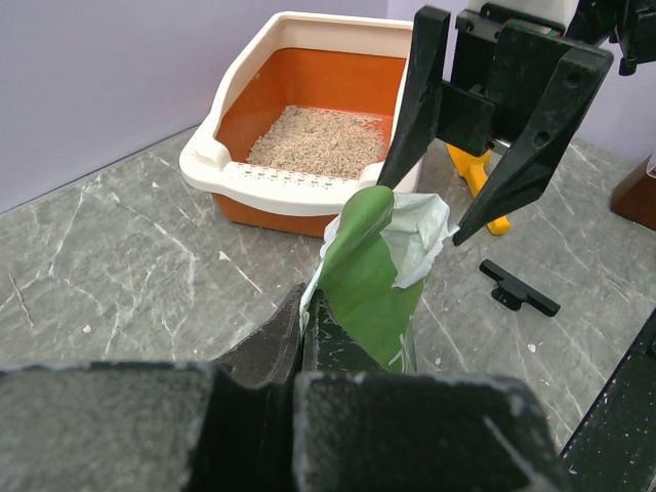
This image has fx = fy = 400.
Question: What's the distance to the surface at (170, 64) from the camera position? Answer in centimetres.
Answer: 66.2 centimeters.

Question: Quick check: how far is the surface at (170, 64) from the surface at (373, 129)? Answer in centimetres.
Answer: 35.8 centimeters.

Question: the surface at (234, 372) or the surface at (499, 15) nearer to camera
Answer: The surface at (234, 372).

